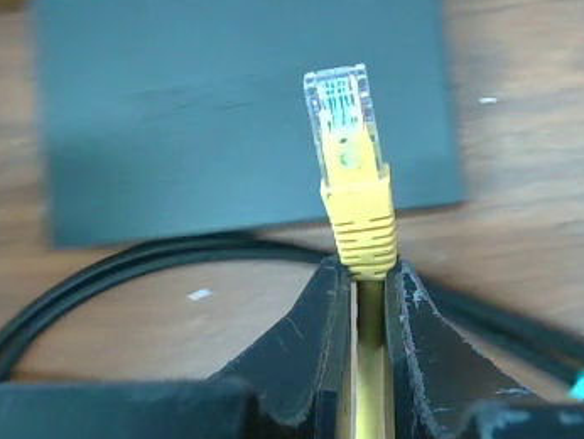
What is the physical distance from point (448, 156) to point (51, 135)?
0.15m

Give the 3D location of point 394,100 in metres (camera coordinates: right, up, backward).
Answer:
(0.035, 0.041, -0.223)

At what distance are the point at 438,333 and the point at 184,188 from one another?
0.16 m

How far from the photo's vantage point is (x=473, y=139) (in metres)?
0.24

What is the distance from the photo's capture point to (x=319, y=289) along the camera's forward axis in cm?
12.3

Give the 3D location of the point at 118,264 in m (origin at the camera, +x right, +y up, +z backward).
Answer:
(-0.069, -0.018, -0.278)

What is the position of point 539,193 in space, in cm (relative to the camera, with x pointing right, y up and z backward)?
(8.9, 0.9, -23.1)

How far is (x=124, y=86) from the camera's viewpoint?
0.838 ft

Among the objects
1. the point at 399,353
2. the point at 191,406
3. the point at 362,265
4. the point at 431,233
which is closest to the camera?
the point at 191,406

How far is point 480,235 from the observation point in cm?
23.8

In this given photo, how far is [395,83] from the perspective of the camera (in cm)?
22.3

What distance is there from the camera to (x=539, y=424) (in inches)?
1.26

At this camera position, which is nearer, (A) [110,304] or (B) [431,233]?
(B) [431,233]

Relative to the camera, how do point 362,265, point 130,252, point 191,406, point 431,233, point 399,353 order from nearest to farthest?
point 191,406 → point 399,353 → point 362,265 → point 431,233 → point 130,252

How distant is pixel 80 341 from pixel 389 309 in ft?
0.69

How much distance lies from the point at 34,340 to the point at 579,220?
8.95 inches

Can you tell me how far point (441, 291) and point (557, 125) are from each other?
0.240 ft

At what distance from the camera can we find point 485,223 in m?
0.24

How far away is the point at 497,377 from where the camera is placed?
82 mm

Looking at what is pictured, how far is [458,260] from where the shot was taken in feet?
0.79

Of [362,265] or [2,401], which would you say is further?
[362,265]

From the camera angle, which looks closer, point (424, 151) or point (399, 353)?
point (399, 353)

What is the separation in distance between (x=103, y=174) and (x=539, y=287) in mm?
166
